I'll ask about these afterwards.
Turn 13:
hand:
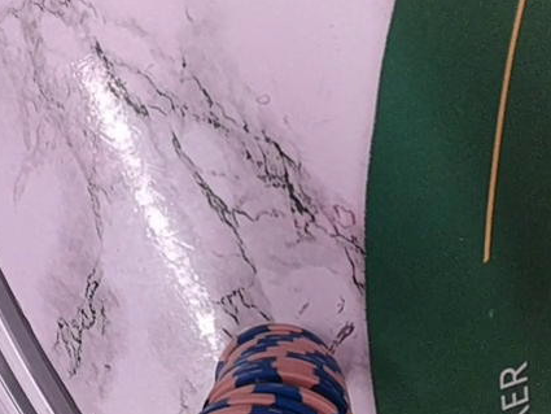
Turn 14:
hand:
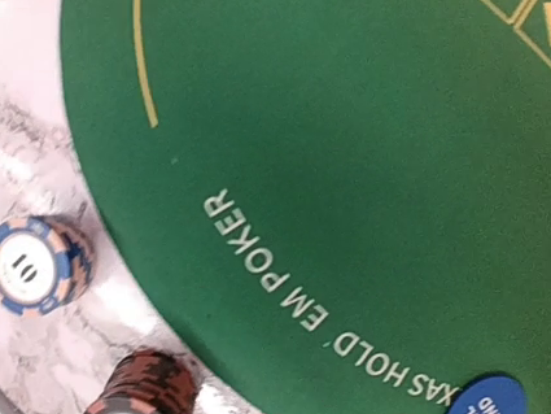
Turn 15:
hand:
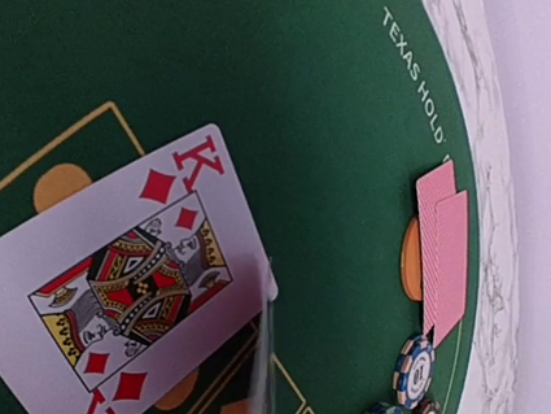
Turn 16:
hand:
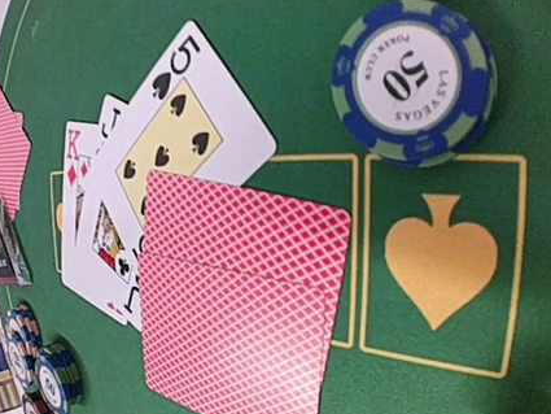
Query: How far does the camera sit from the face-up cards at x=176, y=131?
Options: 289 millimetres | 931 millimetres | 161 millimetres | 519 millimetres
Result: 161 millimetres
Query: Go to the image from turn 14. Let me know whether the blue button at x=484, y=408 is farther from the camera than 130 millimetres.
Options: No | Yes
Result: Yes
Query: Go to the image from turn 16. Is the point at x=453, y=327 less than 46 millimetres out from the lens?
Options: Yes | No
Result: No
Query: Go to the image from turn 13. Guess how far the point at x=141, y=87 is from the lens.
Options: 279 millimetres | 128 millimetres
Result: 128 millimetres
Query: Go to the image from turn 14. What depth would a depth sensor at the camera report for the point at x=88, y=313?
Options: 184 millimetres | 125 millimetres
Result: 184 millimetres
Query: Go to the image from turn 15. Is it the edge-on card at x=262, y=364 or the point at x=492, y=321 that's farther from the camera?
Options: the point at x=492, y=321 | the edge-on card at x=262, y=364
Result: the point at x=492, y=321
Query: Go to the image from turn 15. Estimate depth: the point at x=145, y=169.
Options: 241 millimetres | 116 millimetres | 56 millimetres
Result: 116 millimetres
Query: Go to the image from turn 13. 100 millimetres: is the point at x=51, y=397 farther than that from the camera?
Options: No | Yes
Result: Yes
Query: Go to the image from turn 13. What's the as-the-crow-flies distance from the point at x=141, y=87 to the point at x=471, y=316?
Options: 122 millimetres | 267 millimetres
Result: 122 millimetres
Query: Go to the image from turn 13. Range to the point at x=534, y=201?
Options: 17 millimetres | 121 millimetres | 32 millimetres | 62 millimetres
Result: 121 millimetres
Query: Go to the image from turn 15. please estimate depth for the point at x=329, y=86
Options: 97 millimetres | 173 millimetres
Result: 173 millimetres
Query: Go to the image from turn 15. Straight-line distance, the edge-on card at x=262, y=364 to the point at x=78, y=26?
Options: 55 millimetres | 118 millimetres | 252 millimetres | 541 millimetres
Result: 118 millimetres
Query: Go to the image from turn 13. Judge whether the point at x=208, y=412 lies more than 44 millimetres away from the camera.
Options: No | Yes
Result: Yes
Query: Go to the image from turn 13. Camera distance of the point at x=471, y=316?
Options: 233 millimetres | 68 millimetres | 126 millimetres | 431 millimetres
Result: 126 millimetres
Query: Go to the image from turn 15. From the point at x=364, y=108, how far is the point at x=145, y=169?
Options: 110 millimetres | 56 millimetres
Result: 110 millimetres
